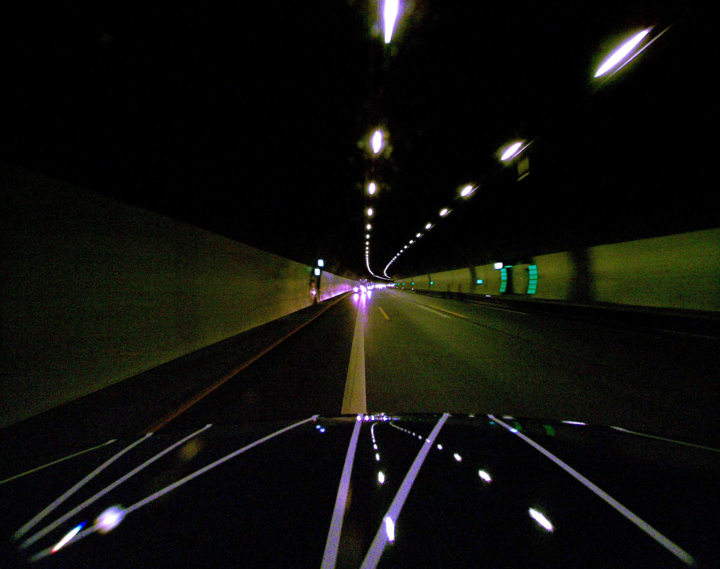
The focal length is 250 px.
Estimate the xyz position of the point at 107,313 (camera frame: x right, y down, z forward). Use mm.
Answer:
(-4229, 441, 4206)

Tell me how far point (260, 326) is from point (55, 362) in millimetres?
6424

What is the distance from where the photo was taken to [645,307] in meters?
10.4

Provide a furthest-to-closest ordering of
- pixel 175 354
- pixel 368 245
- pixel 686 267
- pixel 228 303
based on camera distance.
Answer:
1. pixel 368 245
2. pixel 686 267
3. pixel 228 303
4. pixel 175 354

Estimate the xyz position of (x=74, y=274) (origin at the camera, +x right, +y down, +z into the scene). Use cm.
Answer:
(-424, -20, 373)

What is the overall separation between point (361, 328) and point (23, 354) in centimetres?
759

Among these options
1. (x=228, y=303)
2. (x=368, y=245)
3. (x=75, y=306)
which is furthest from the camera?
(x=368, y=245)

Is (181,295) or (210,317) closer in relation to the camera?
(181,295)

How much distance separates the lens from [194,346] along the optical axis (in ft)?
20.1

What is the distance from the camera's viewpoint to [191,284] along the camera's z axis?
632 cm

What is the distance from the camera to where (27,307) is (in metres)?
3.21

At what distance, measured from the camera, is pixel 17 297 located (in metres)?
3.12

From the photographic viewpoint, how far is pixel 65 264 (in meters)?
3.60

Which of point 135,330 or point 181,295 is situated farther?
point 181,295

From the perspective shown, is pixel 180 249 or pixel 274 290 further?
pixel 274 290

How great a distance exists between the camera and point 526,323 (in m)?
9.00

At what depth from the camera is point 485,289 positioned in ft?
84.6

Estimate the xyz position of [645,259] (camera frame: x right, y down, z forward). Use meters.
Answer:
(12.69, -1.22, 11.27)

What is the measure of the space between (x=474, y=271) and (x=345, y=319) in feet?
71.7

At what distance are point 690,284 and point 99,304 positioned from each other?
1785 cm

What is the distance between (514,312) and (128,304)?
43.2 ft

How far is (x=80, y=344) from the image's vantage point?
377 centimetres

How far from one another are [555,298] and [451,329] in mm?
11686
